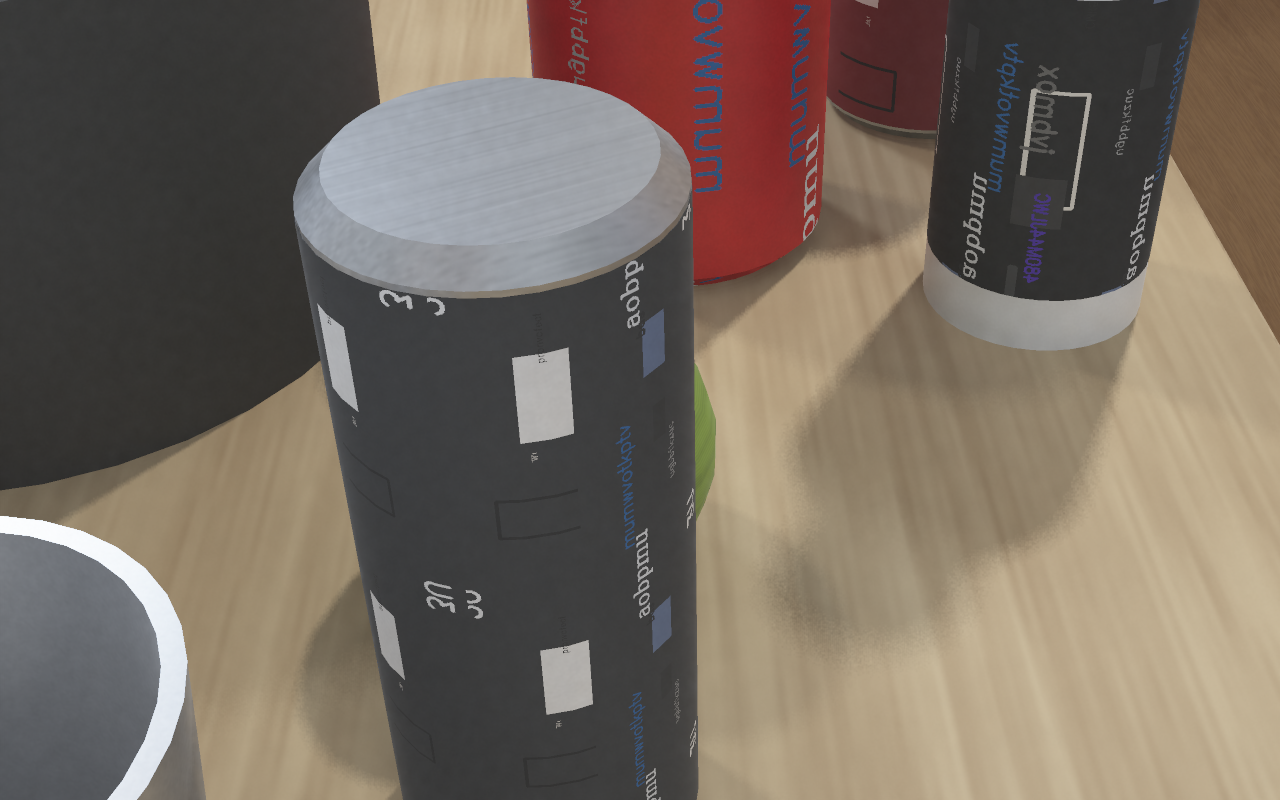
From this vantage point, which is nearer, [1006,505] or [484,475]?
[484,475]

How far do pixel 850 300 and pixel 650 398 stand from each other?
0.697 feet

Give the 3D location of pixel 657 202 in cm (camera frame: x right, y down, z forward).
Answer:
(0.2, -2.5, 20.3)

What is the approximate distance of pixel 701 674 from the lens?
316mm

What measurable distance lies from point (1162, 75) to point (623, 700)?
0.20m

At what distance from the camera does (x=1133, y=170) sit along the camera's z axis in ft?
1.22

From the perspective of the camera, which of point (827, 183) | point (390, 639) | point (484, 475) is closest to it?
point (484, 475)

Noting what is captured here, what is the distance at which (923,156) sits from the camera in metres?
0.48

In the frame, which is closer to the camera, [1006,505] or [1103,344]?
[1006,505]

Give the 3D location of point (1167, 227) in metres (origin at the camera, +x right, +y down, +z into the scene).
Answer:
(0.146, -0.048, 0.442)

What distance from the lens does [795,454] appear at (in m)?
0.37

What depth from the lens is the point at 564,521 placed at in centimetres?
21.7

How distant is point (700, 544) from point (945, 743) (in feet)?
0.23

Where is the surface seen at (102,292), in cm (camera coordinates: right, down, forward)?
(-11.7, -2.3, 34.6)

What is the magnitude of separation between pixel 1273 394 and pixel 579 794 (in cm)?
21.6

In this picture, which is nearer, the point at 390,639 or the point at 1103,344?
the point at 390,639

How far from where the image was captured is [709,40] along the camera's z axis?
377 mm

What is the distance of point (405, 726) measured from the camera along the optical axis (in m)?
0.26

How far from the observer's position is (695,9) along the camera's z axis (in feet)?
1.22

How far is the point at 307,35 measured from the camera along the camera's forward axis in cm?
36.2

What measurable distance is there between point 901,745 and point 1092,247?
0.14 metres

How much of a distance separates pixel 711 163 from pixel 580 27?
4.6cm

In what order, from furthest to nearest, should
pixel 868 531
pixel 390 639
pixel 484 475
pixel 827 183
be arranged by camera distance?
pixel 827 183, pixel 868 531, pixel 390 639, pixel 484 475
